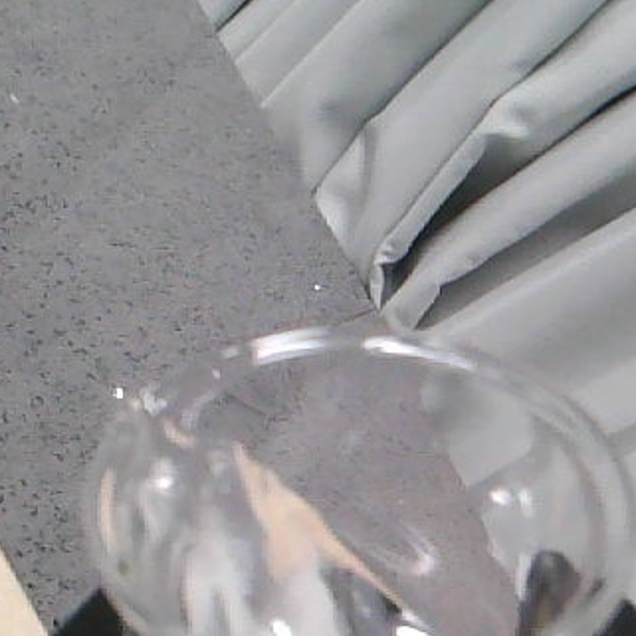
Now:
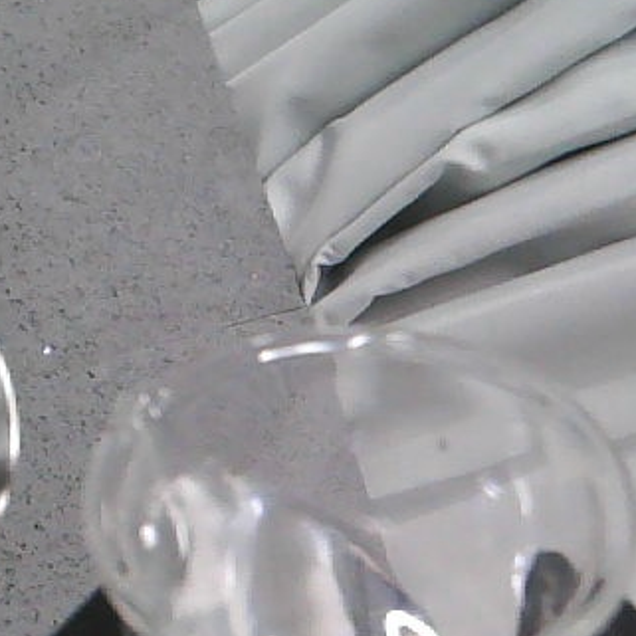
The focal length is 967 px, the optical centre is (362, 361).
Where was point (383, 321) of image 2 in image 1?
[455, 310]
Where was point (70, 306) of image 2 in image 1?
[135, 347]
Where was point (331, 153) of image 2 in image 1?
[374, 151]
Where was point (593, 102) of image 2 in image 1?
[626, 41]
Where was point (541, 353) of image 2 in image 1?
[624, 311]
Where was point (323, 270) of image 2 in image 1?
[386, 268]
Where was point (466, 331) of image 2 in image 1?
[541, 303]
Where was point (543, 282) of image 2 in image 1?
[611, 237]
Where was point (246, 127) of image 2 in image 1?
[286, 144]
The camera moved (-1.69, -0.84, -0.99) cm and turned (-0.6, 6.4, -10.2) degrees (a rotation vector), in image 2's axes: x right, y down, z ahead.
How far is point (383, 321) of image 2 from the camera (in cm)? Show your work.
In image 1: (455, 310)
Lens distortion: small
Without the rotation = (455, 310) rotated by (0.6, -6.4, 10.2) degrees = (356, 308)
Disparity in x = 356 - 383 = -27 px
Pixels from centre = 356 - 362 = -6 px
Depth = (focal length * move right - pixels from centre * move ahead) / disparity = (967 * (-1.69) - (-6) * (-0.99)) / (-27) = (-1634.23 - 5.94) / (-27) = -1640.17 / (-27) = 60.7 cm
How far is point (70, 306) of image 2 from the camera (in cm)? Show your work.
In image 1: (135, 347)
Lens distortion: small
Without the rotation = (135, 347) rotated by (0.6, -6.4, 10.2) degrees = (25, 285)
Disparity in x = 25 - 70 = -45 px
Pixels from centre = 25 - 362 = -337 px
Depth = (focal length * move right - pixels from centre * move ahead) / disparity = (967 * (-1.69) - (-337) * (-0.99)) / (-45) = (-1634.23 - 333.63) / (-45) = -1967.86 / (-45) = 43.7 cm
